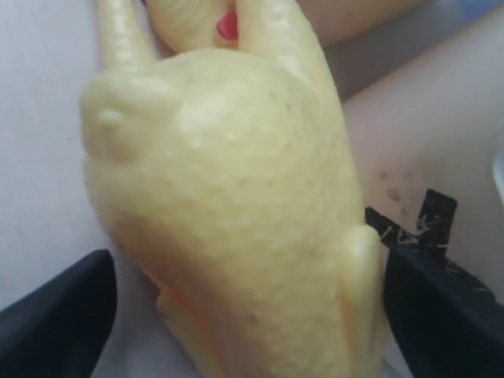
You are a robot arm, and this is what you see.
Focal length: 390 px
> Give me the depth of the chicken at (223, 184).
90 millimetres
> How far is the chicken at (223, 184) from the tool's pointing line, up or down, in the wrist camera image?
up 38 millimetres
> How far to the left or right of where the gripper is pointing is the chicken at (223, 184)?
left 6 millimetres
